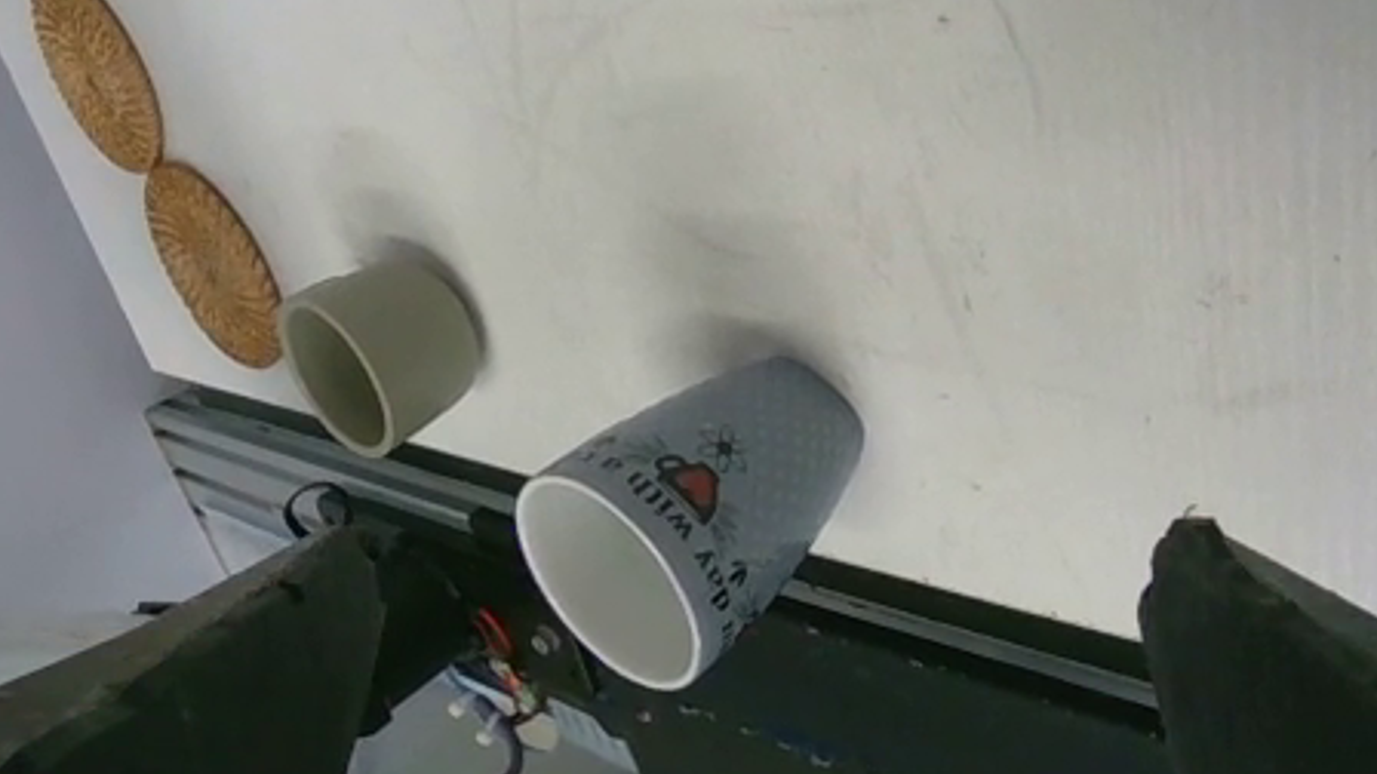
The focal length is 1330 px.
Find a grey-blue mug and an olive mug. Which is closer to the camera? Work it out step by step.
Grey-blue mug: pixel (690, 520), depth ≈ 33.6 cm
Olive mug: pixel (379, 354), depth ≈ 46.9 cm
Compare the depths: 33.6 < 46.9
Closer: grey-blue mug
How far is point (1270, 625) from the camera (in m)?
0.113
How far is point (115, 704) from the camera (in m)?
0.092
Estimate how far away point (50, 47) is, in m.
0.637
